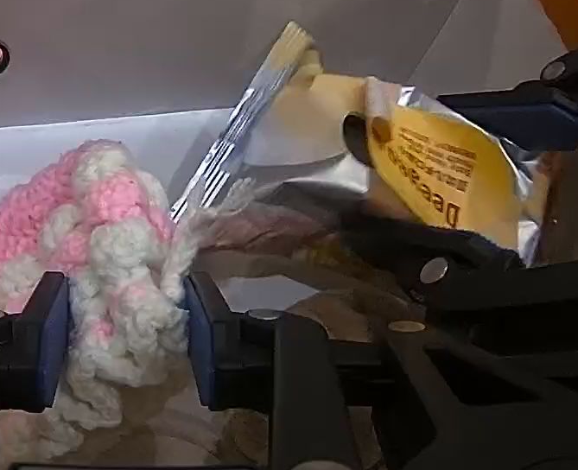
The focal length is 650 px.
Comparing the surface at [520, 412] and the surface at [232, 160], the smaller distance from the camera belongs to the surface at [520, 412].
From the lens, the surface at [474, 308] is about 12.4 centimeters away.
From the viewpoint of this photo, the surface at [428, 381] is 8.6 centimeters away.
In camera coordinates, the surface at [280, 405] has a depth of 8.0 centimeters.
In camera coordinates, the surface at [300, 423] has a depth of 7.6 centimeters.
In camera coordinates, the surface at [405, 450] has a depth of 8.5 centimeters.
